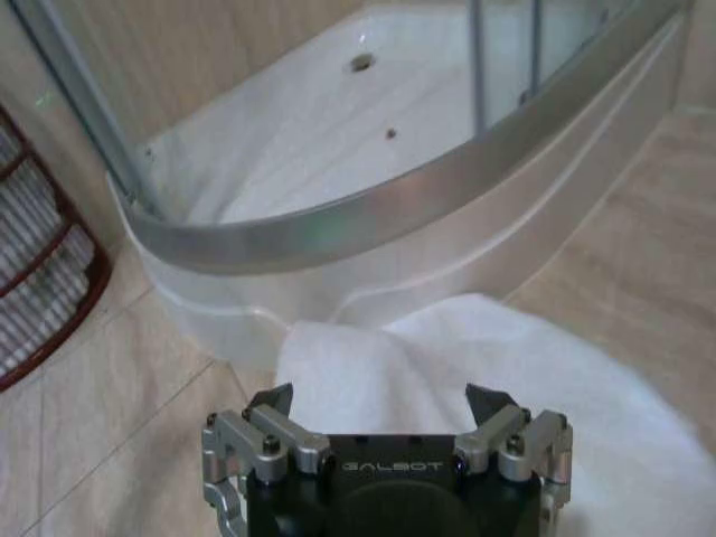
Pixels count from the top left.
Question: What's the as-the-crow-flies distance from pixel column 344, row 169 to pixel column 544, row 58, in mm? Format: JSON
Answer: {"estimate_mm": 329}

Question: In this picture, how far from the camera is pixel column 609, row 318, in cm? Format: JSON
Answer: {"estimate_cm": 43.8}

